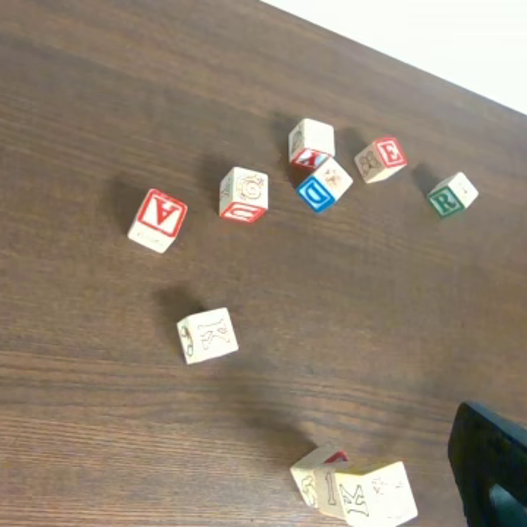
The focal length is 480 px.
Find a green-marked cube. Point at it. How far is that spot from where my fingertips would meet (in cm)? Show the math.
Where the fingertips would meet: at (215, 432), depth: about 9.5 cm
Green-marked cube: at (451, 196), depth: about 47.3 cm
Forward = object depth - fingertip depth = 47.3 - 9.5 = 37.8 cm
Right of the fingertips: about 23.2 cm
Down from the fingertips: about -10.1 cm
Distance = sqrt(forward^2 + right^2 + down^2) = sqrt(37.8^2 + 23.2^2 + (-10.1)^2) = 45.5 cm
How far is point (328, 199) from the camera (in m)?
0.409
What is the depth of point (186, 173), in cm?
39.2
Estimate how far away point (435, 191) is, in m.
0.484
